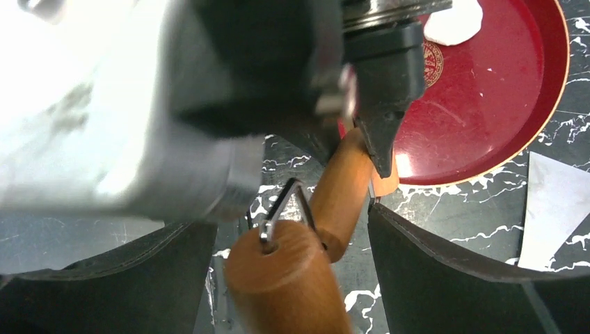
What's the z-distance of the point at (395, 42) from the camera? Roughly is fine. 7 cm.
Looking at this photo, what's the depth of the point at (484, 98)? Roughly is fine. 34 cm.
What's the z-distance of the point at (405, 184) from the camera? Roughly is fine. 34 cm.
Tell me: the point at (455, 275) or the point at (341, 269), which is nearer the camera? The point at (455, 275).
depth of the point at (449, 298)
Roughly is fine. 7 cm.
